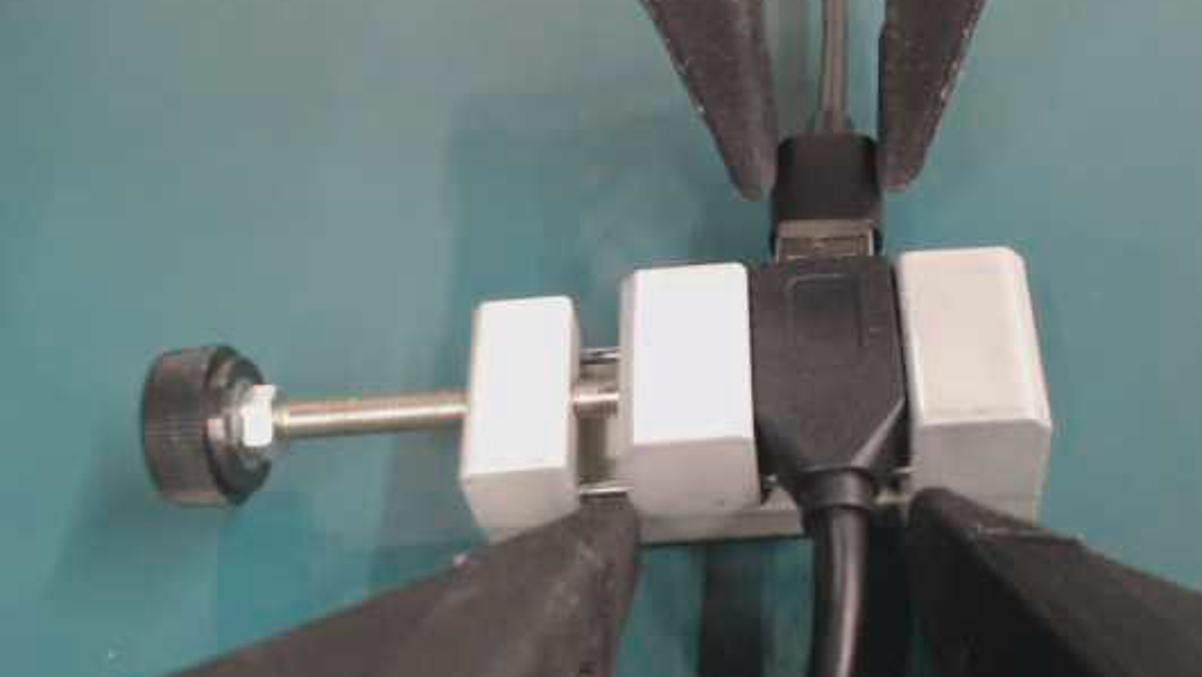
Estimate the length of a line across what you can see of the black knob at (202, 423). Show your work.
Physical span ≈ 1.6 cm
Edge pixels: (199, 347), (207, 503)
Span in pixels = √((207 - 199)² + (503 - 347)²) = 156 px
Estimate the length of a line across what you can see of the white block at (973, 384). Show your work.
Physical span ≈ 1.4 cm
Edge pixels: (911, 388), (1042, 380)
Span in pixels = √((1042 - 911)² + (388 - 380)²) = 131 px
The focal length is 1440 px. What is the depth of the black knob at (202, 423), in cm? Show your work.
Distance from the camera = focal length · physical span / span in pixels = 1440 · 1.6 / 156 = 14.8 cm
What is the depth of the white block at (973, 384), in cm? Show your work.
Distance from the camera = focal length · physical span / span in pixels = 1440 · 1.4 / 131 = 15.4 cm
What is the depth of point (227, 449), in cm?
15.0
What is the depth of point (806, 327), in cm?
16.1
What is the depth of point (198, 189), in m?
0.196
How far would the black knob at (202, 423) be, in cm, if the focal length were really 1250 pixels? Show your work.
Distance from the camera = focal length · physical span / span in pixels = 1250 · 1.6 / 156 = 12.8 cm
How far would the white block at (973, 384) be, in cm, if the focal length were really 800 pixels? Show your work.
Distance from the camera = focal length · physical span / span in pixels = 800 · 1.4 / 131 = 8.5 cm
